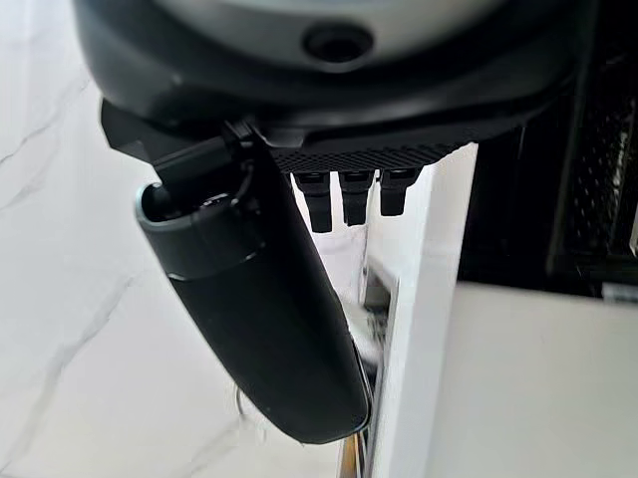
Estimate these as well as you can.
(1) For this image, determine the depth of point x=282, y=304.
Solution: Approximately 6.7 centimetres.
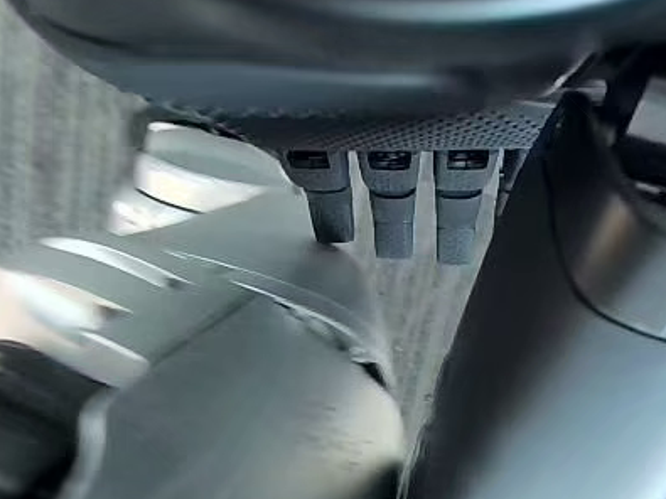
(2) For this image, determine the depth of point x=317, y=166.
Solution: Approximately 12.5 centimetres.
